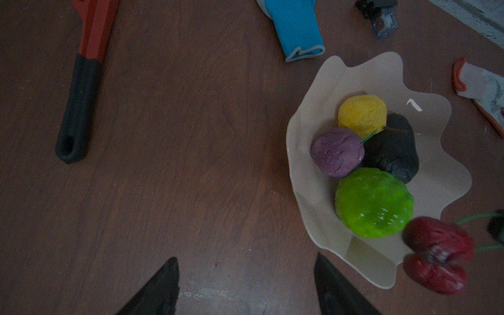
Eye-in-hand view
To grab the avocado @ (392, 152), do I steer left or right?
Right.
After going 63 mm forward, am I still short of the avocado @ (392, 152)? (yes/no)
yes
